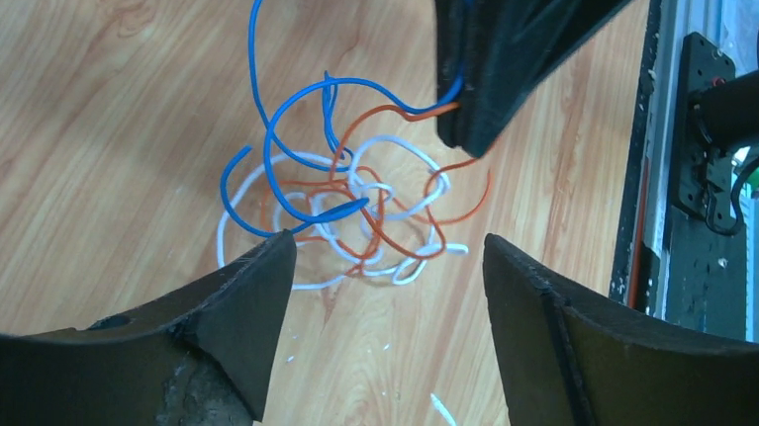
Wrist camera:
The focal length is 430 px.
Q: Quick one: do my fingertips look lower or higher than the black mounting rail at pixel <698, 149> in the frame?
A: lower
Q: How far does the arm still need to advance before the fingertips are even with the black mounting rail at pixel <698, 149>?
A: 19.8cm
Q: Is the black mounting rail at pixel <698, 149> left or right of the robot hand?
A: right
